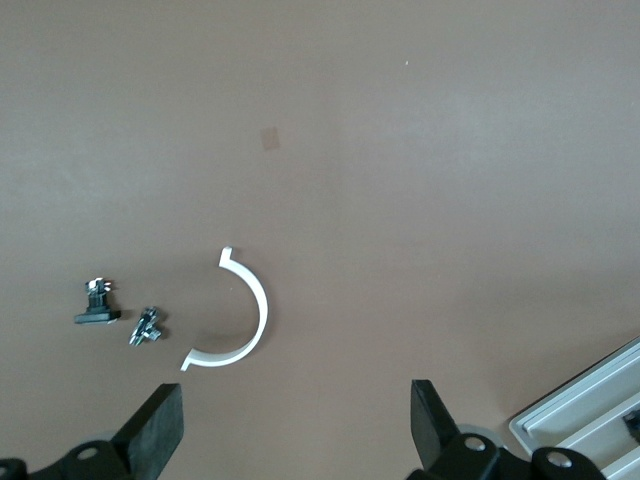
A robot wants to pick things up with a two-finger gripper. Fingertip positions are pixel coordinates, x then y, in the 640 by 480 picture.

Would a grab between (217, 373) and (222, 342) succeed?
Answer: Yes

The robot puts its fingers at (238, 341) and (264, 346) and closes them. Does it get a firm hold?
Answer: No

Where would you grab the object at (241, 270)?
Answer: [[251, 325], [270, 332]]

